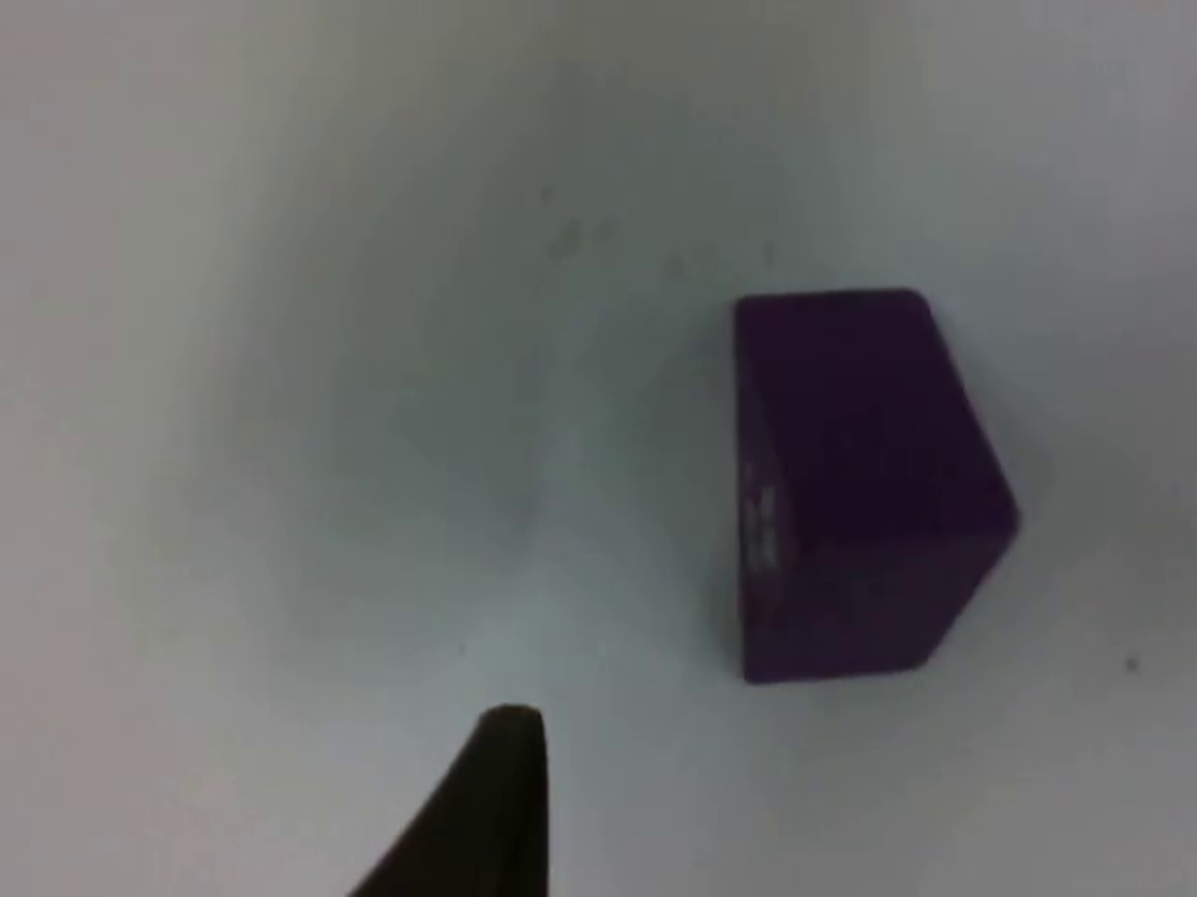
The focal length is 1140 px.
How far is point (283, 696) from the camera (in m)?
0.162
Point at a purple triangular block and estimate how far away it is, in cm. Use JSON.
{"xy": [861, 492], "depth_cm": 14.1}
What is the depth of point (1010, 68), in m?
0.167
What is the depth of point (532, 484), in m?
0.164
